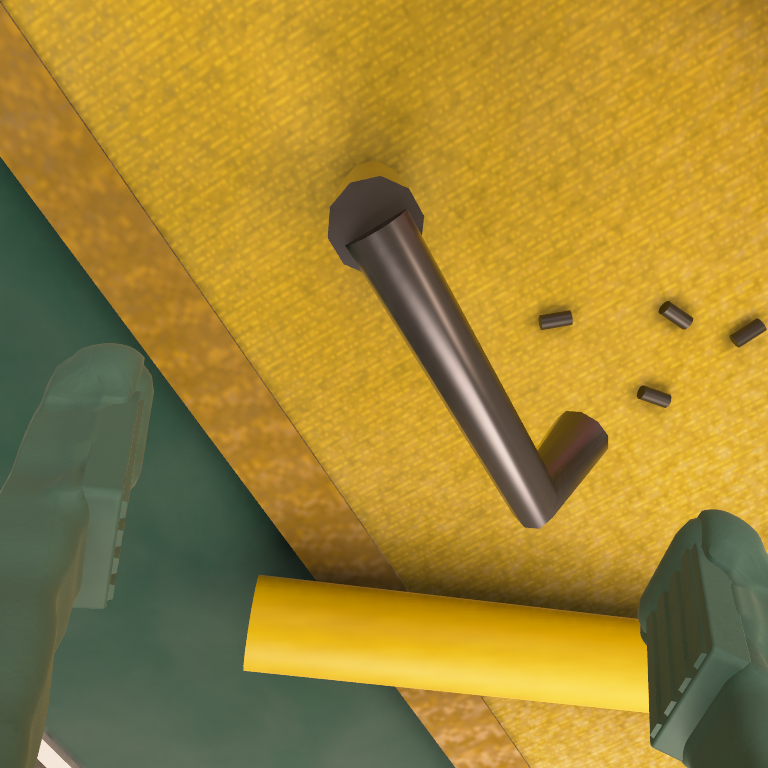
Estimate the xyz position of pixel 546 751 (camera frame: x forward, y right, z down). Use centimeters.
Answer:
(32.5, 7.7, 17.4)

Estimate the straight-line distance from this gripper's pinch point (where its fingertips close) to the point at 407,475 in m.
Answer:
0.140

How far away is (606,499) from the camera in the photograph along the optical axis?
0.279 metres

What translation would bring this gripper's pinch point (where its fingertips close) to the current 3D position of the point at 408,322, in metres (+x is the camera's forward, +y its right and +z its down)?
(0.021, 0.001, -0.035)

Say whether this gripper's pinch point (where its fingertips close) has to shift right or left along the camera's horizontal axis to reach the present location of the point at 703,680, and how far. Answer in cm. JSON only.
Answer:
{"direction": "right", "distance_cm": 4.2}

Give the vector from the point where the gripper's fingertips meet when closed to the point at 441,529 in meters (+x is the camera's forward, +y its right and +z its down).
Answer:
(0.148, 0.019, 0.039)

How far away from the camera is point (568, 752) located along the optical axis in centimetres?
32.6

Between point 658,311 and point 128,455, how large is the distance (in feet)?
0.681

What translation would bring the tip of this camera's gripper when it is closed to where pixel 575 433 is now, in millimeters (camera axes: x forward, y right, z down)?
(48, 46, -8)

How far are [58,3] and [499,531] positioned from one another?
0.243 m

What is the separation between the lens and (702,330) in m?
0.255

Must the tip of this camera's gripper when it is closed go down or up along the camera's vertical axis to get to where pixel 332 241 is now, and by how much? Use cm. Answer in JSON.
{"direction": "up", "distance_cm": 5.3}

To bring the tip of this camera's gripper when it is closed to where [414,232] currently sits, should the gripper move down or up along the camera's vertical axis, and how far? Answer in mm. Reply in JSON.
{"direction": "up", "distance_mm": 54}

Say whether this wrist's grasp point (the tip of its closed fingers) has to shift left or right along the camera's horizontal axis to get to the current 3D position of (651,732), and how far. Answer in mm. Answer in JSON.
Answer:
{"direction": "right", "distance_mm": 36}

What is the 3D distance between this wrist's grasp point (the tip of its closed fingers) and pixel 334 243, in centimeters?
5.8

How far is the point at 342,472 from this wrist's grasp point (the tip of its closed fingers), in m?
0.140

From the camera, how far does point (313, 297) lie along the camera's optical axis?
24.7 centimetres

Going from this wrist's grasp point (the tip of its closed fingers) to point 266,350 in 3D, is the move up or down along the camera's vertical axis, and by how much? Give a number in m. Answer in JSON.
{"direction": "up", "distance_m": 0.033}

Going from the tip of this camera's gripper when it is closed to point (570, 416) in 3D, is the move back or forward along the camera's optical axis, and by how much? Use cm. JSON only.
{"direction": "forward", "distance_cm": 5.3}

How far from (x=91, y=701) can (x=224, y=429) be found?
16.5cm
